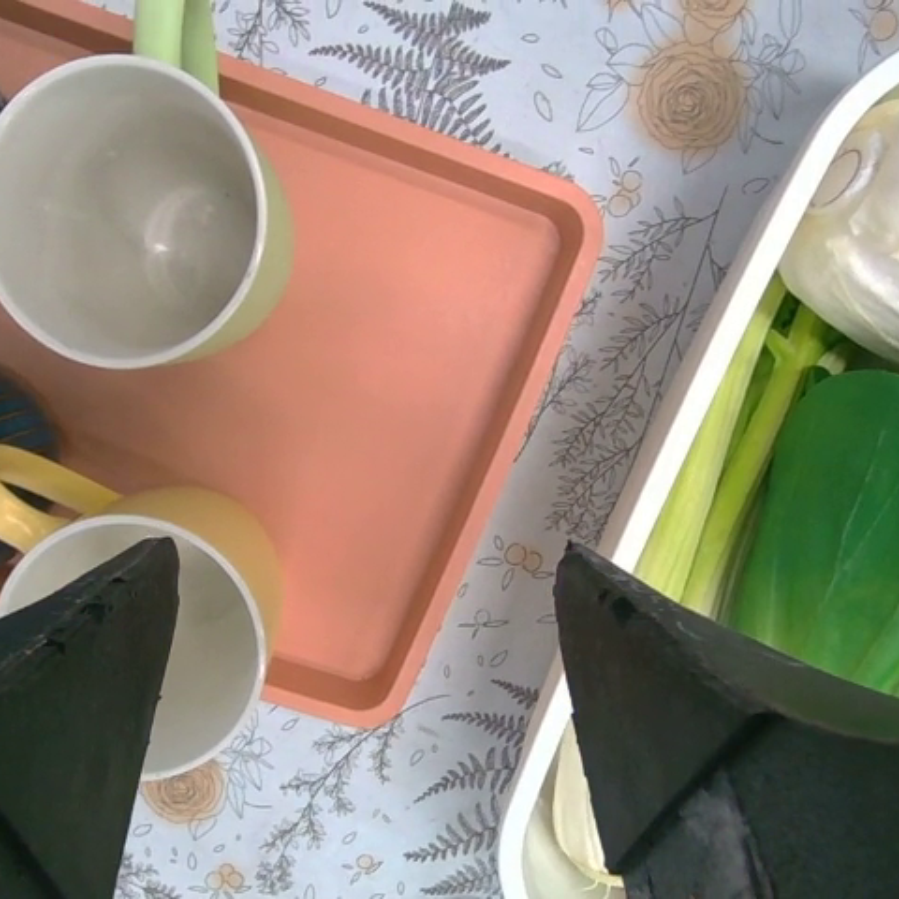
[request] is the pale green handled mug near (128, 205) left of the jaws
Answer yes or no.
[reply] yes
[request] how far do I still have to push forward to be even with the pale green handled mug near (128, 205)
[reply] 17.6cm
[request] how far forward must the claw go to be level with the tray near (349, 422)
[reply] 13.9cm
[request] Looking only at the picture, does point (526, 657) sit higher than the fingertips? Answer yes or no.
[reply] no
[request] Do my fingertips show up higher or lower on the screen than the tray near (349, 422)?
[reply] lower
